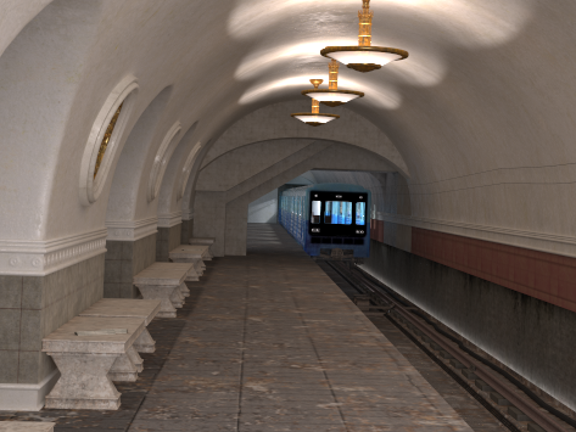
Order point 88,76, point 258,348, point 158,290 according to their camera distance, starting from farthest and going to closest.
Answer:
1. point 158,290
2. point 258,348
3. point 88,76

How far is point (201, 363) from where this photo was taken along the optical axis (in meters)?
10.4

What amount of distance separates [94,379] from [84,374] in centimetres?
8

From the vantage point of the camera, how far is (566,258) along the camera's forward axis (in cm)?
1393

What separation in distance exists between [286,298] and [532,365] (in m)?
3.92

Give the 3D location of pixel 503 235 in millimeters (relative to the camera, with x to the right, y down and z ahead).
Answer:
(3477, 310, 17403)

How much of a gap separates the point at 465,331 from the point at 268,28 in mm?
9222

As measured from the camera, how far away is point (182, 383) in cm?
925

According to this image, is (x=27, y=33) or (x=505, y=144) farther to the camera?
(x=505, y=144)

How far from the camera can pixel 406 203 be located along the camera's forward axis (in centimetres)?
2867

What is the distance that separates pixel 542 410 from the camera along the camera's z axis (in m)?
14.0

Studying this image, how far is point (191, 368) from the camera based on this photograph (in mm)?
10092

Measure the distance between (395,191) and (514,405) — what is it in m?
17.0

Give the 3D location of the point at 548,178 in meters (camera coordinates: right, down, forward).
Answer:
(3.50, -0.51, 14.43)

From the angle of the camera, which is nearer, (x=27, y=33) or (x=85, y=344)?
(x=27, y=33)

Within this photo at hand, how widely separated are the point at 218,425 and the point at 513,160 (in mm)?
9470

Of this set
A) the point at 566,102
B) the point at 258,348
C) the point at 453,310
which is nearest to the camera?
the point at 258,348

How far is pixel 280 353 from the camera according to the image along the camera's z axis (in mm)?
11201

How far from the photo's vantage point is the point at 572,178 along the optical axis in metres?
13.3

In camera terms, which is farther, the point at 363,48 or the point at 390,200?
the point at 390,200

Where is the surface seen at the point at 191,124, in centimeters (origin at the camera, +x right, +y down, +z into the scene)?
(-159, -152, 1788)

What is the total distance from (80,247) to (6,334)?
5.96 feet

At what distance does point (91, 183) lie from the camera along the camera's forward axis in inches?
363
